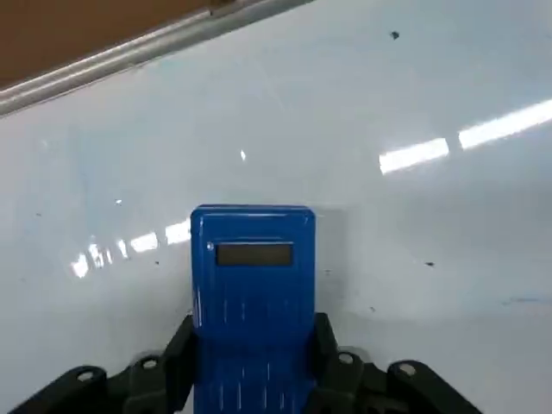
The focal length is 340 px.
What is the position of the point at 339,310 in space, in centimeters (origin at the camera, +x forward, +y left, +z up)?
(16.4, -3.1, -5.0)

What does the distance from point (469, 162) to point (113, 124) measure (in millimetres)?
190

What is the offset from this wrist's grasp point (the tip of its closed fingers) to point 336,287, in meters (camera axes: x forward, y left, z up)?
(0.009, -0.038, 0.016)

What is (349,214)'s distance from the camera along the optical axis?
16.5 centimetres

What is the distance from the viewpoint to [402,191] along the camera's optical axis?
160 mm

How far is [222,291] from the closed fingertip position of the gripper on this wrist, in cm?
3.7

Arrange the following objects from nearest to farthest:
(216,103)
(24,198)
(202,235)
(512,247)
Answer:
(202,235), (512,247), (216,103), (24,198)

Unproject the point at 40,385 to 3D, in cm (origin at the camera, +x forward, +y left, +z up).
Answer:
(19.3, 13.7, -10.3)

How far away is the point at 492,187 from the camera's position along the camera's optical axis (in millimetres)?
153

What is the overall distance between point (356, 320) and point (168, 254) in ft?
0.341

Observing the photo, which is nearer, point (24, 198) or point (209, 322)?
point (209, 322)

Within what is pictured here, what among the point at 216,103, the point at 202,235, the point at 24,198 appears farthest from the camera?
the point at 24,198

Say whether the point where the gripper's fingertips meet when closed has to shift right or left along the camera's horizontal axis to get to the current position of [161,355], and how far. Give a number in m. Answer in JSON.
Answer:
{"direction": "left", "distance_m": 0.031}

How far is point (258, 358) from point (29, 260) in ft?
0.519

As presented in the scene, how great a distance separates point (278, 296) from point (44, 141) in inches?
6.89

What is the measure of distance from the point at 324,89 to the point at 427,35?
5.5cm

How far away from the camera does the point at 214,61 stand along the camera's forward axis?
0.598ft

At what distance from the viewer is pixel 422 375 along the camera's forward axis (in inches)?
3.77

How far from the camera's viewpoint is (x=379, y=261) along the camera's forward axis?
16.1cm

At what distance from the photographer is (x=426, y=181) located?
6.24 inches

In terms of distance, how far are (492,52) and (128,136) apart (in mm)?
191

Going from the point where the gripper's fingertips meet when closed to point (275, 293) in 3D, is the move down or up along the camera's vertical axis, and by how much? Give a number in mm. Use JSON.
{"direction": "up", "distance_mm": 21}

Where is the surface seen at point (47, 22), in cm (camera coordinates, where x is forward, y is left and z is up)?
(21.3, 14.8, 11.9)

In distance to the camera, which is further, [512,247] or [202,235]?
[512,247]

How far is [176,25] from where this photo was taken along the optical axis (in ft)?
0.605

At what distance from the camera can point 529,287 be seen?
0.148 m

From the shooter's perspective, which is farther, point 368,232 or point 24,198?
point 24,198
